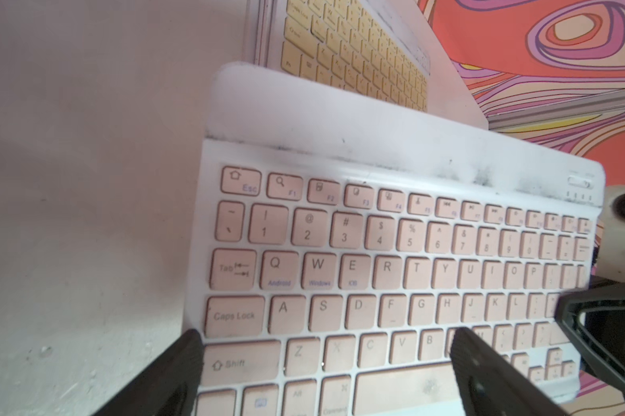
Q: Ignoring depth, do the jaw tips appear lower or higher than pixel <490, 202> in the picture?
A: lower
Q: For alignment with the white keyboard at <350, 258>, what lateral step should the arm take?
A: right 11 mm
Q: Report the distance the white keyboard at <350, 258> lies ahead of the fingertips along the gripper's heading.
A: roughly 32 mm
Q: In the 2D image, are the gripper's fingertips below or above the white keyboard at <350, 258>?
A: below
